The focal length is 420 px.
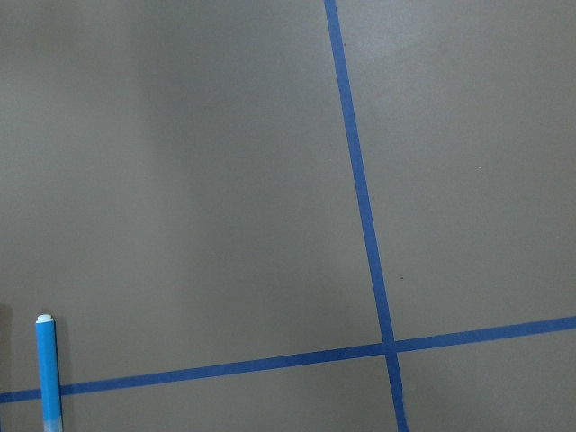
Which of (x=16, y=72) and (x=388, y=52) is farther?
(x=16, y=72)

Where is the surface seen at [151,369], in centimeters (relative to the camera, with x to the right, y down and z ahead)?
(-12.9, 14.6, 39.2)

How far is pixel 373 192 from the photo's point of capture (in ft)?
1.206

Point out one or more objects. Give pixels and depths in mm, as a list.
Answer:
- blue pen (48, 374): 395 mm

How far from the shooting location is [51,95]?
421 mm

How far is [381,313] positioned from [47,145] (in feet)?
1.197

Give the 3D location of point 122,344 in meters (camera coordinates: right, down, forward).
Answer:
(-0.158, 0.124, 0.397)

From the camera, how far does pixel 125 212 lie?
403mm

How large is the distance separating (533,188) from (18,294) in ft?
1.617

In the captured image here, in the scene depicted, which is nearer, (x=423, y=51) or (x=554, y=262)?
(x=554, y=262)

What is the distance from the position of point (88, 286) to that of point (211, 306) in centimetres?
12.7

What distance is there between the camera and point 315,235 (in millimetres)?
374

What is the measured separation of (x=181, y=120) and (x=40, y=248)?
0.193 meters

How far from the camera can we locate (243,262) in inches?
15.06

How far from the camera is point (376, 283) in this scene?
1.193ft

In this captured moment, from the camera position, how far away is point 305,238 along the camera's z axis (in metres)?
0.375

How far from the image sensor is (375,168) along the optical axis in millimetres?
368
